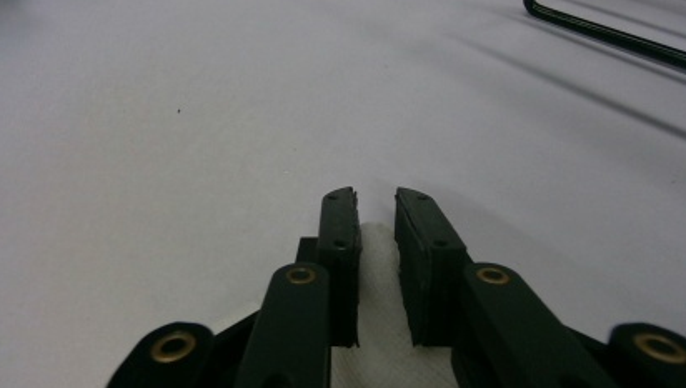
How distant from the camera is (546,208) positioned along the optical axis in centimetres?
10.9

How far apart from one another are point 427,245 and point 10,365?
5.96 inches

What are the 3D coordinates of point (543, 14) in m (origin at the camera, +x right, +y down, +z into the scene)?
(0.080, -0.071, 0.142)

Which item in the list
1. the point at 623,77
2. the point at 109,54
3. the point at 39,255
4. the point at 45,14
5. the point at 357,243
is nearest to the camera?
the point at 357,243

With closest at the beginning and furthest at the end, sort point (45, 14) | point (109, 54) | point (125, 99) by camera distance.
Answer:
1. point (125, 99)
2. point (109, 54)
3. point (45, 14)

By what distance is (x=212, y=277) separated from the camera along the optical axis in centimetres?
12.4

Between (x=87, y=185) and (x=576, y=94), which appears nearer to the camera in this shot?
(x=576, y=94)

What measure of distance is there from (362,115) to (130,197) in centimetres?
10.1

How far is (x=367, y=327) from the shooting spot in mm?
87

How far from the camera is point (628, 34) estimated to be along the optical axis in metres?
0.129

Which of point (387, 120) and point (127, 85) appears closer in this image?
point (387, 120)

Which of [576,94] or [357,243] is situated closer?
[357,243]

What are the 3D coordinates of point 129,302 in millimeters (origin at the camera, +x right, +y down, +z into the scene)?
(-75, 38, 127)

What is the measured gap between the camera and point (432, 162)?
4.94 inches

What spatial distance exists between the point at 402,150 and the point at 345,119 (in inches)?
1.09

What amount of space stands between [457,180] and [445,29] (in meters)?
0.074

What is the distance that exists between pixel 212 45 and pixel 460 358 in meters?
0.182

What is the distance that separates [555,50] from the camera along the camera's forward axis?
0.135 meters

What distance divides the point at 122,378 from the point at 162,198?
106mm

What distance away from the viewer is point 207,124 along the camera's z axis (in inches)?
6.26

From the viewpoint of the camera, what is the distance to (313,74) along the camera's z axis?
159mm

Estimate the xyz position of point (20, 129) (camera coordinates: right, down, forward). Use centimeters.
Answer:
(-17.0, -3.4, 19.0)

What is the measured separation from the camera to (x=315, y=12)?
0.586 ft
